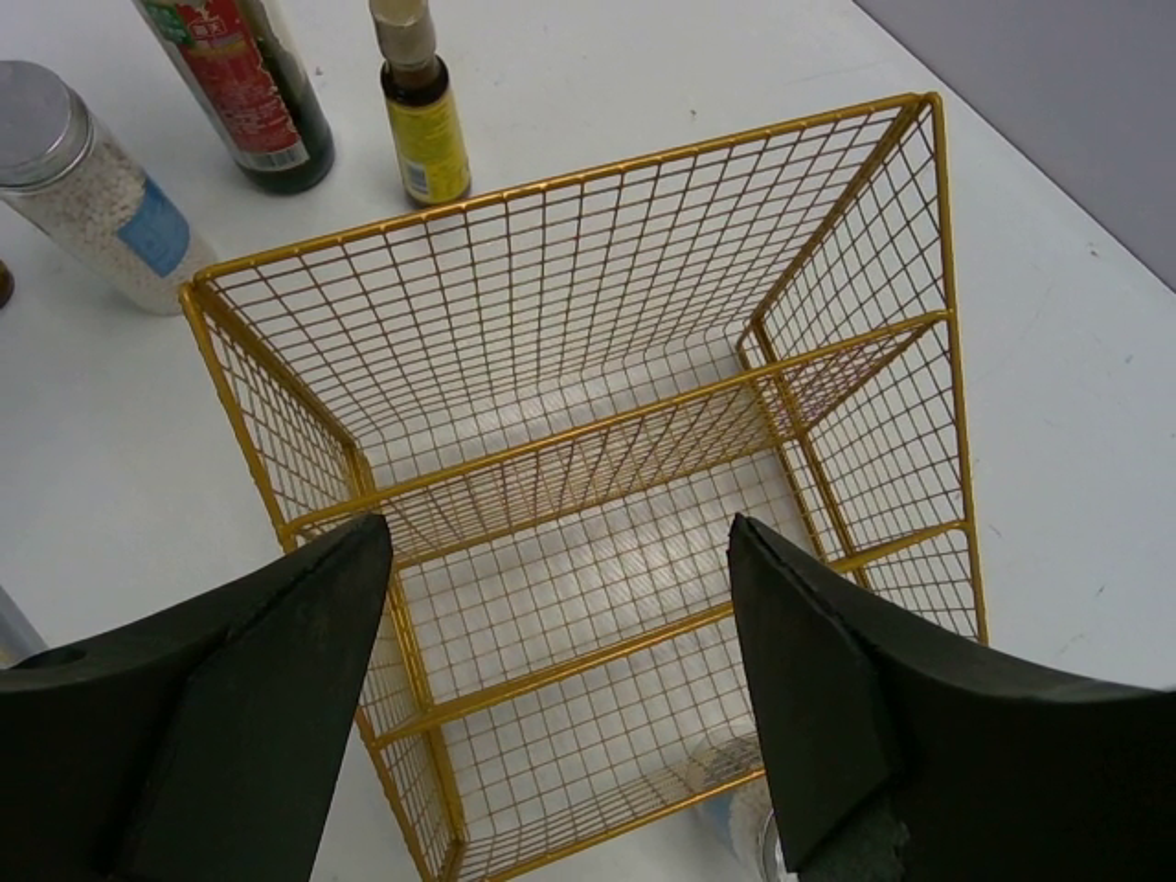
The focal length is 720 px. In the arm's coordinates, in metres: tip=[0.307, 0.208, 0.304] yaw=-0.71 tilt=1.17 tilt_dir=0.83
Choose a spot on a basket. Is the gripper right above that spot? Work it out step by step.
Basket: at (570, 542)
Where the gripper would land: (538, 614)
Gap right in the image: about 0.017 m
Gap up in the image: about 0.043 m
Image right, in the arm's axes = (cos(yaw), sin(yaw)) = (cos(-0.71), sin(-0.71)) = (0.758, -0.652)
Image up, in the arm's axes = (-sin(yaw), cos(yaw)) = (0.652, 0.758)
Move = gap right * image right + gap up * image up = 0.017 * (0.758, -0.652) + 0.043 * (0.652, 0.758) = (0.041, 0.022) m
Goal = tip + move = (0.307, 0.208) + (0.041, 0.022) = (0.348, 0.230) m
Distance to move = sqrt(0.041^2 + 0.022^2) = 0.047 m
Lined up (within 0.02 m)? 0.047 >= 0.02, so no
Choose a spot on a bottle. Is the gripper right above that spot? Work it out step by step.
Bottle: at (230, 46)
Where the gripper would land: (538, 614)
Gap right in the image: about -0.164 m
Gap up in the image: about 0.266 m
Image right, in the arm's axes = (cos(yaw), sin(yaw)) = (cos(-0.71), sin(-0.71)) = (0.758, -0.652)
Image up, in the arm's axes = (-sin(yaw), cos(yaw)) = (0.652, 0.758)
Move = gap right * image right + gap up * image up = -0.164 * (0.758, -0.652) + 0.266 * (0.652, 0.758) = (0.049, 0.309) m
Goal = tip + move = (0.307, 0.208) + (0.049, 0.309) = (0.356, 0.517) m
Distance to move = sqrt(0.049^2 + 0.309^2) = 0.313 m
Lined up (within 0.02 m)? 0.313 >= 0.02, so no
